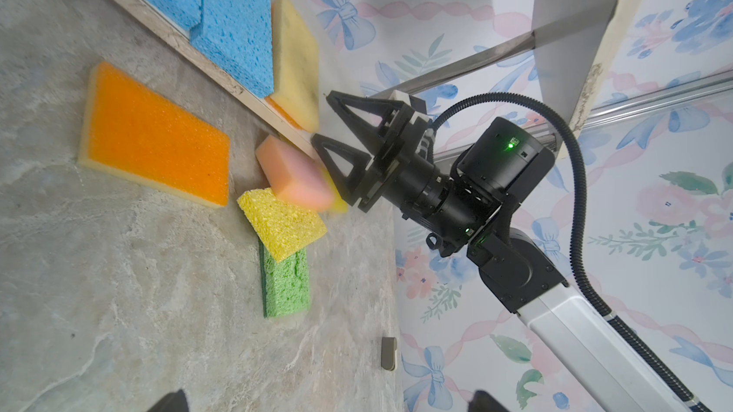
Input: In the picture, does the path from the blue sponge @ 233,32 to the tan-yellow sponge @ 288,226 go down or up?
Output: down
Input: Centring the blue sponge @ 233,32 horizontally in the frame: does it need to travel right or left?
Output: right
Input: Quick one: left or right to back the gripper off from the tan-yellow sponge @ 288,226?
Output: right
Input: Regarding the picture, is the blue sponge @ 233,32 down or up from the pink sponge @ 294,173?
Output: up
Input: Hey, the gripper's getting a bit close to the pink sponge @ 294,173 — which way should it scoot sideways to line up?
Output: left
